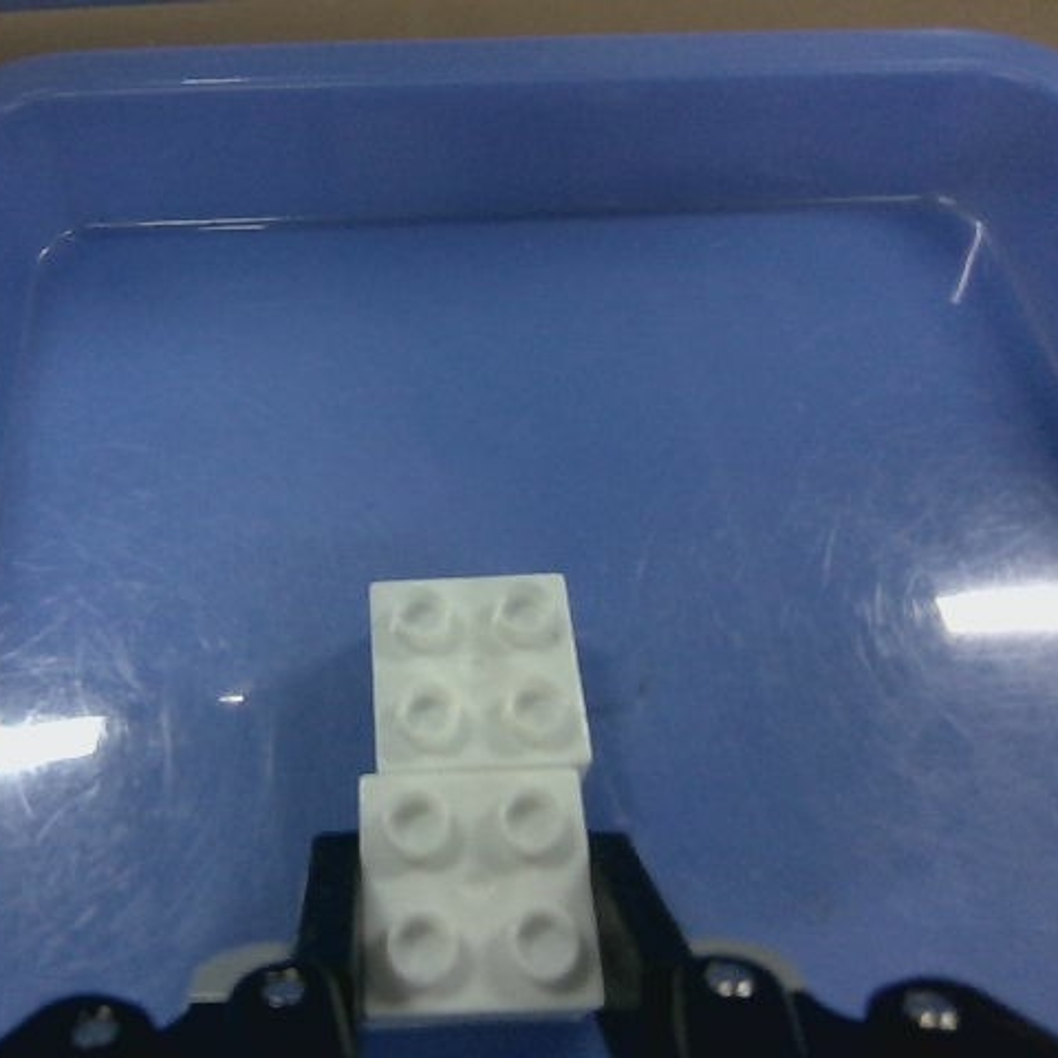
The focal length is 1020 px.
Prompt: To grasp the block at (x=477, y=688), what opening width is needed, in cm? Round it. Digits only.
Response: 3

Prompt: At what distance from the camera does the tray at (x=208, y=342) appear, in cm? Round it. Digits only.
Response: 22

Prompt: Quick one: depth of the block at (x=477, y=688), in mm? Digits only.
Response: 157

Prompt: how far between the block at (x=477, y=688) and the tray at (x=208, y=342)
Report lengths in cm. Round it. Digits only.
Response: 10

